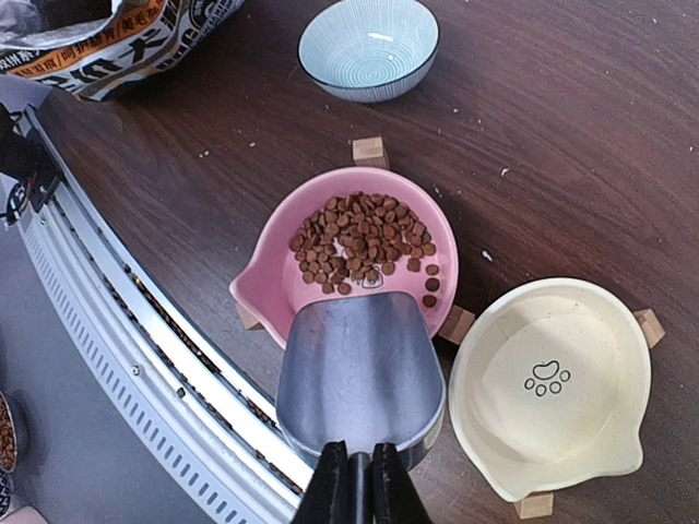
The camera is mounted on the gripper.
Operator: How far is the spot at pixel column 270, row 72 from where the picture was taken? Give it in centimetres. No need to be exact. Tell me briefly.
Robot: 34 centimeters, roughly.
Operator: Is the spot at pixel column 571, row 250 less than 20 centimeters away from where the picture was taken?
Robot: no
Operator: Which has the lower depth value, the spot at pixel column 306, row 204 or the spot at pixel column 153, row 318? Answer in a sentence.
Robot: The nearer one is the spot at pixel column 306, row 204.
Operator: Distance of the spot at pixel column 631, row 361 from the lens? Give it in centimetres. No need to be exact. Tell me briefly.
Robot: Around 18 centimeters.
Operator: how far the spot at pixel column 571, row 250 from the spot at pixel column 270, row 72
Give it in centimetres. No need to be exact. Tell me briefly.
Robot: Best guess: 32 centimeters.
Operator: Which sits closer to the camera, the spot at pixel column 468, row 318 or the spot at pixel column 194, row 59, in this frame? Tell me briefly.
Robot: Closer: the spot at pixel column 468, row 318
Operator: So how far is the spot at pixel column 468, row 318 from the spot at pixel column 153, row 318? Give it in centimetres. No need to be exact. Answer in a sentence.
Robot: My estimate is 27 centimeters.
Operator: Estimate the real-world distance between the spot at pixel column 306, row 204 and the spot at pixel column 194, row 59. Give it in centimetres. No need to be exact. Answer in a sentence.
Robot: They're about 29 centimeters apart.
